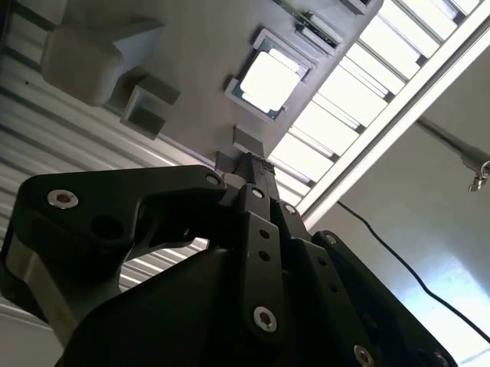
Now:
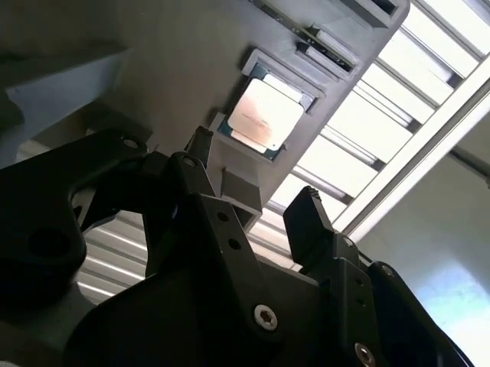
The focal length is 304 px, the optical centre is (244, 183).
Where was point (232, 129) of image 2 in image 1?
[243, 92]
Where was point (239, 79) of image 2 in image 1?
[250, 51]
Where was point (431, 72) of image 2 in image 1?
[403, 52]
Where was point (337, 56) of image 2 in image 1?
[325, 35]
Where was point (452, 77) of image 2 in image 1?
[420, 57]
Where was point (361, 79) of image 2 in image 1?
[346, 56]
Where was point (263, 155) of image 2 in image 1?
[267, 114]
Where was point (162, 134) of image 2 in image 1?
[187, 95]
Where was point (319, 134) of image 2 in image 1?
[311, 100]
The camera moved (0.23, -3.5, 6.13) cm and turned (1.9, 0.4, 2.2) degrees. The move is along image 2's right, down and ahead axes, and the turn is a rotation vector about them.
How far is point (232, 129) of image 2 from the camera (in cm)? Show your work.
Same point in image 1: (243, 92)
Lens distortion: small
Without the rotation = (243, 92) rotated by (-1.9, -0.4, -2.2) degrees = (238, 103)
Parallax in y = 103 - 129 = -26 px
Pixels from centre = 103 - 183 = -80 px
Depth = (focal length × move down - pixels from centre × move ahead) / parallax = (304 × (-3.5) - (-80) × 6.13) / (-26) = (-1064 - (-490.4)) / (-26) = -573.6 / (-26) = 22.1 cm
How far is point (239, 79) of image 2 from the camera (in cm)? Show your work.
Same point in image 1: (250, 51)
Lens distortion: small
Without the rotation = (250, 51) rotated by (-1.9, -0.4, -2.2) degrees = (243, 63)
Parallax in y = 63 - 79 = -16 px
Pixels from centre = 63 - 183 = -120 px
Depth = (focal length × move down - pixels from centre × move ahead) / parallax = (304 × (-3.5) - (-120) × 6.13) / (-16) = (-1064 - (-735.6)) / (-16) = -328.4 / (-16) = 20.5 cm
